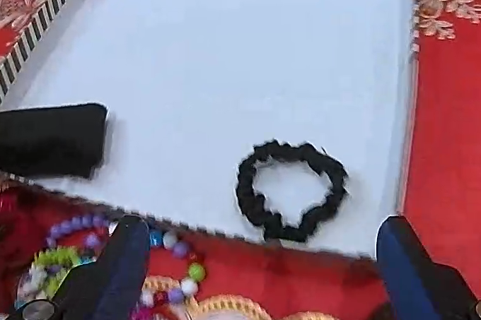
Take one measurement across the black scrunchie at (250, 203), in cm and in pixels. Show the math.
Real size ≈ 6.2 cm
Opposite edges: (236, 184), (343, 197)
Size in pixels = √((343 − 236)² + (197 − 184)²) = 108 px
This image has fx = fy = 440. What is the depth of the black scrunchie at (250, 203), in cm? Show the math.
Distance from the camera = focal length × real size / size in pixels = 440 × 6.2 / 108 = 25.3 cm
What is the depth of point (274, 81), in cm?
30.5
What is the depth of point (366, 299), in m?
0.21
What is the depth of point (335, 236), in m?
0.23
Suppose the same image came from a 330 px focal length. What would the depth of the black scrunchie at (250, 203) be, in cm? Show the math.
Distance from the camera = focal length × real size / size in pixels = 330 × 6.2 / 108 = 18.9 cm
